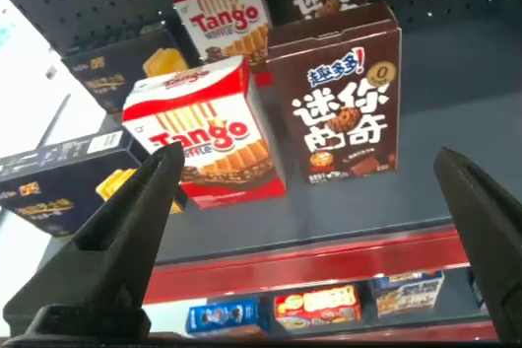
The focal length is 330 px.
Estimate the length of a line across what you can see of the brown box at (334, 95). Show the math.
True span ≈ 8.8 cm
Edges: (282, 106), (399, 83)
Span in pixels = √((399 − 282)² + (106 − 83)²) = 119 px
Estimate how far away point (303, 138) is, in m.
0.275
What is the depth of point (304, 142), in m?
0.278
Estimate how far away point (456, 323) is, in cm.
59.0
